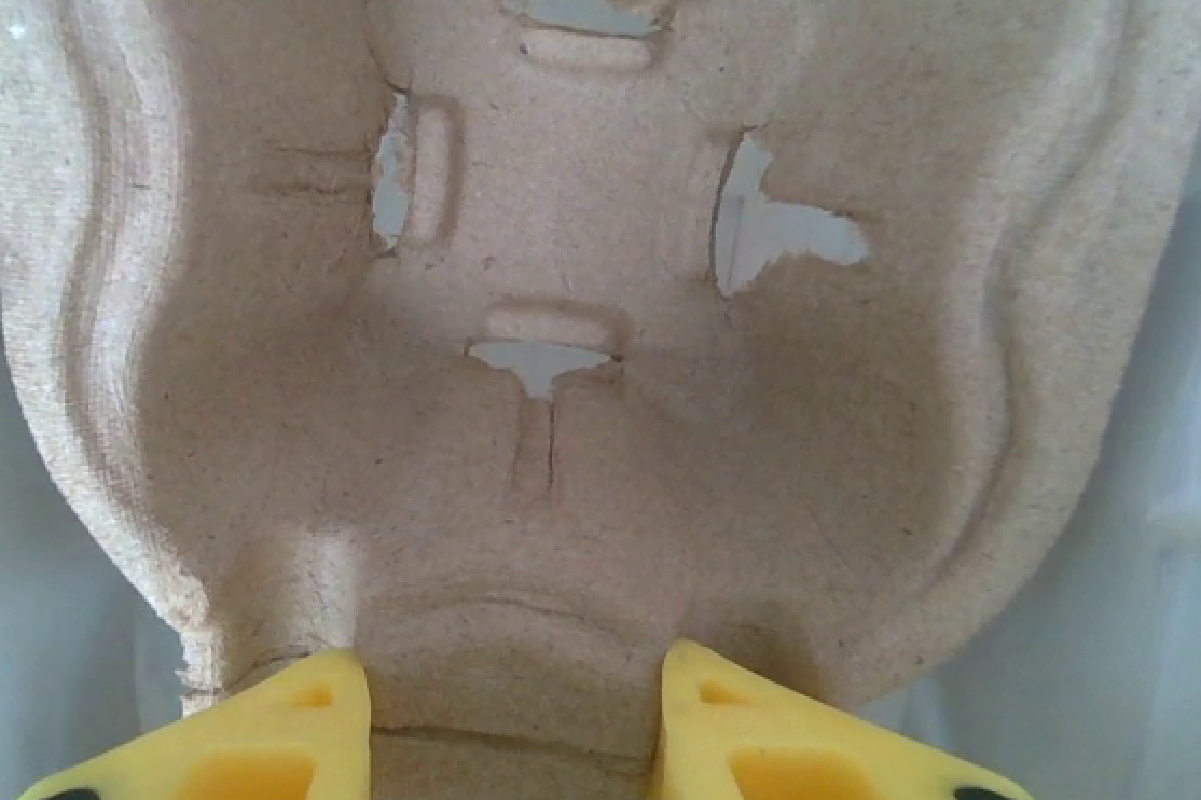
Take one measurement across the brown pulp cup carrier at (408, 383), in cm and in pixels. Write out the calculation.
Actual size ≈ 10.1 cm
Edges: (16, 383), (1117, 383)
Apparent size = 1117 − 16 = 1101 px
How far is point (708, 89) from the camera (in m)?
0.109
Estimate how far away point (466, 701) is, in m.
0.084
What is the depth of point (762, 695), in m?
0.078
